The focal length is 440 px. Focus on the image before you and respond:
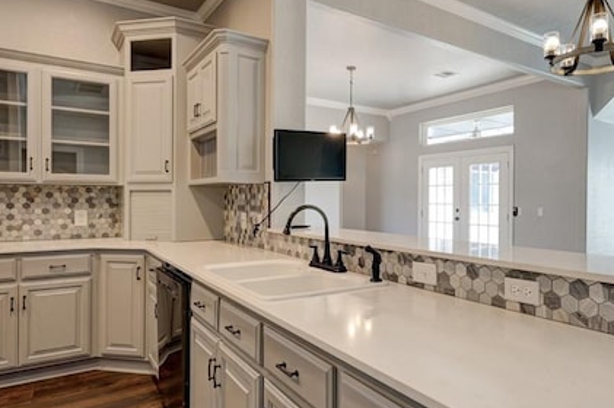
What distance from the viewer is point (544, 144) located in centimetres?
543

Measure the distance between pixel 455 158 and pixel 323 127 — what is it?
2.18 metres

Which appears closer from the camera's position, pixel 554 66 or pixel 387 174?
pixel 554 66

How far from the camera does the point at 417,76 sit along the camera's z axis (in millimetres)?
5644

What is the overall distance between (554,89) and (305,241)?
454 cm

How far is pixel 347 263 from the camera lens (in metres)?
2.12

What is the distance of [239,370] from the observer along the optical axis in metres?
1.65

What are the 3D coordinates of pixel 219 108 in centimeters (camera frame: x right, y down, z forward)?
(-55, -61, 286)

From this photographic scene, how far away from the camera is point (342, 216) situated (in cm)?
788

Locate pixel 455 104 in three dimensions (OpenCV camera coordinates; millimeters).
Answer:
(2347, -1570, 6675)

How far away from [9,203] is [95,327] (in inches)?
46.2

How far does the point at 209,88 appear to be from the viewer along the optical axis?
118 inches

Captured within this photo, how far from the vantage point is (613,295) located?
115cm

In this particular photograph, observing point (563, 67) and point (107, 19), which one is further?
point (107, 19)

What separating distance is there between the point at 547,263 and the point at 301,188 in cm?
184

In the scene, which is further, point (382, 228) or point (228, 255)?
point (382, 228)

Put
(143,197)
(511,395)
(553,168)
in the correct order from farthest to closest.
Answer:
1. (553,168)
2. (143,197)
3. (511,395)

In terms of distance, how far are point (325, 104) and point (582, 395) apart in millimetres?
6654

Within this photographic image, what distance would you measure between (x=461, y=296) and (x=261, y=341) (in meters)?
0.73

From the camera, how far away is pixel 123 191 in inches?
147

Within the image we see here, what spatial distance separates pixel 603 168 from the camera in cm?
517

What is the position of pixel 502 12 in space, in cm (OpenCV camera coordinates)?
(175, -172, 375)

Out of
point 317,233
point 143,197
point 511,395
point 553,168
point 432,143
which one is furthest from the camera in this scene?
point 432,143
